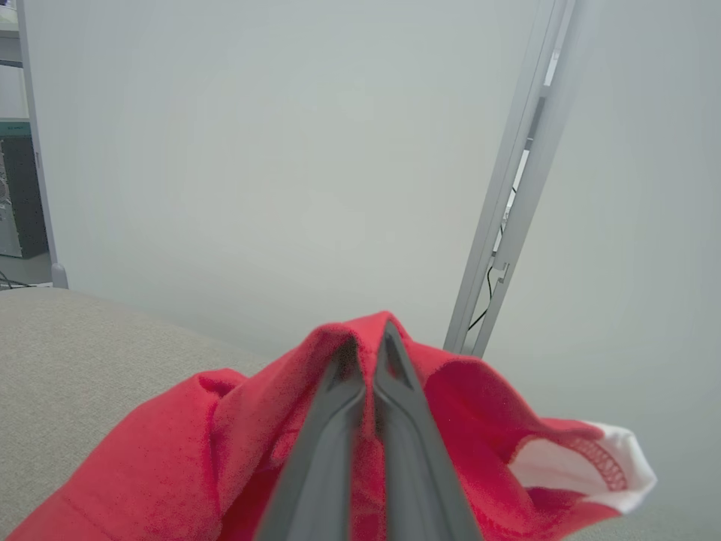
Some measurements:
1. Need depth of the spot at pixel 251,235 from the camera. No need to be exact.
~73 cm.
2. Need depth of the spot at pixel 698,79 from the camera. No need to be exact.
~45 cm.
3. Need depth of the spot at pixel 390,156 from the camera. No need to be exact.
~61 cm.
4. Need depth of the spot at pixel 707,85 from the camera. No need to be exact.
~45 cm.
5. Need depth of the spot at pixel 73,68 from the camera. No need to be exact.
~76 cm.
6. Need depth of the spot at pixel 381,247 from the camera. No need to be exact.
~65 cm.
